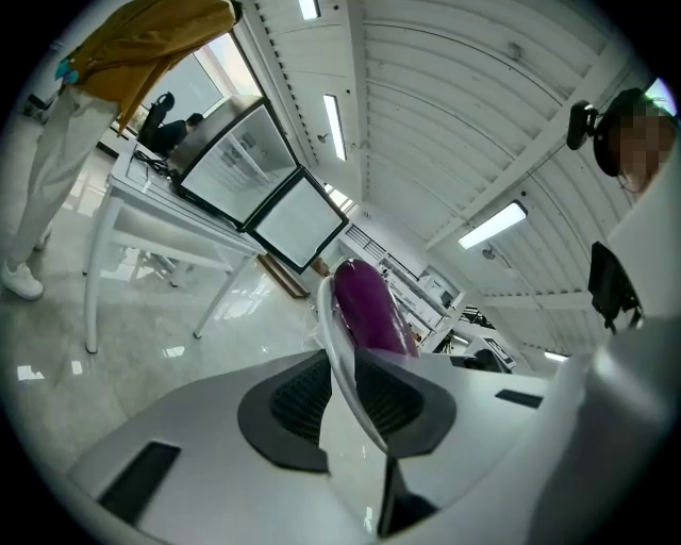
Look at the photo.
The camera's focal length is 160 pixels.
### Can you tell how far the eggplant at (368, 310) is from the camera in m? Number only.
0.12

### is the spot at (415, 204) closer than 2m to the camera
No.

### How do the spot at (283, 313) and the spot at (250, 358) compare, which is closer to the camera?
spot at (250, 358)

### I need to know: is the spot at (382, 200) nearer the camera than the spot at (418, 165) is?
No.

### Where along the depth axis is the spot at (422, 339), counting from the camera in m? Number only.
3.29

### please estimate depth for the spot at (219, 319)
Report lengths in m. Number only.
1.18

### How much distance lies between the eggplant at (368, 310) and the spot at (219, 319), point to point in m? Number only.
1.55

